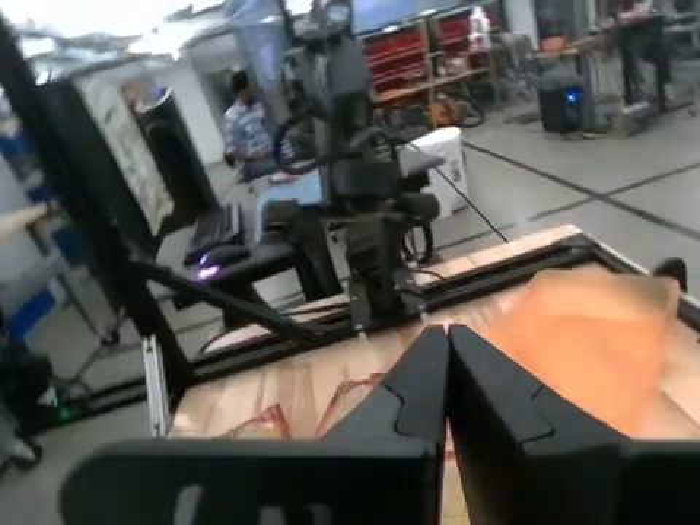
As for pixel column 178, row 394 and pixel column 565, row 72, the farther away is pixel column 565, row 72.
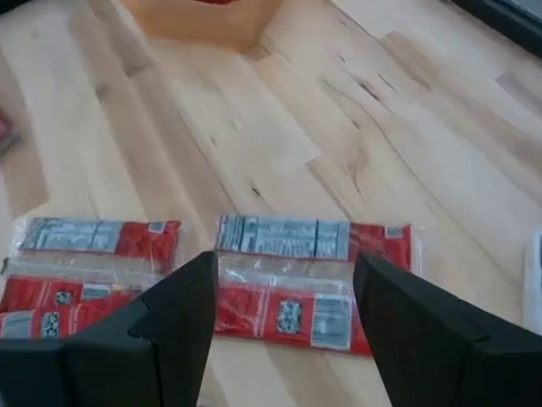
As for pixel column 367, row 314 and pixel column 303, row 343, the farther away is pixel column 303, row 343.
